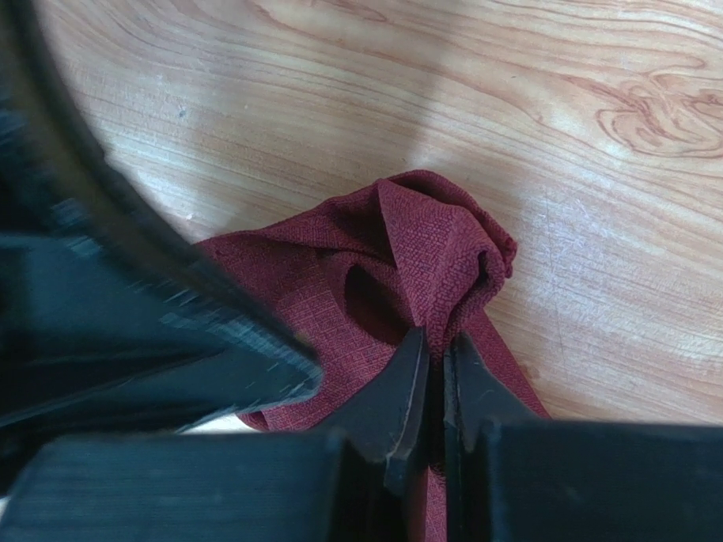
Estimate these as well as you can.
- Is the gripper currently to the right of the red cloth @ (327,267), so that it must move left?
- Yes
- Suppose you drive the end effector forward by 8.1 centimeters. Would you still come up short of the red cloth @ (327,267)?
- No
